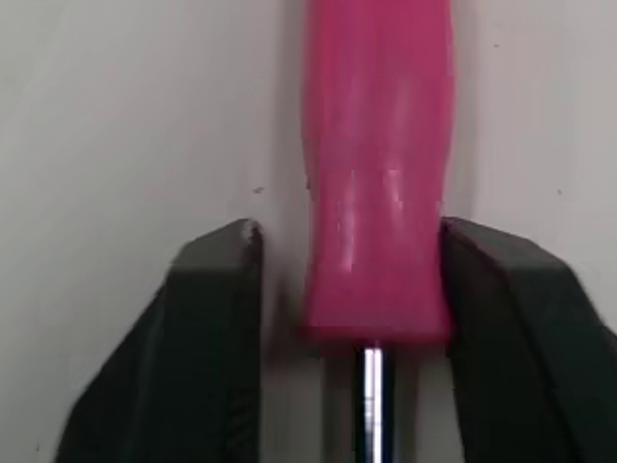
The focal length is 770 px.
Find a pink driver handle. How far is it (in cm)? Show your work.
Location: (377, 116)
Edges: (307, 50), (450, 50)
Size in pixels = 450 - 307 = 143 px
True size: about 1.8 cm
Depth = focal length * true size / size in pixels = 770 * 1.8 / 143 = 9.7 cm
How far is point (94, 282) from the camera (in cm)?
10.2
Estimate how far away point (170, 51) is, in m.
0.115
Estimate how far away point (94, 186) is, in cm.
10.7
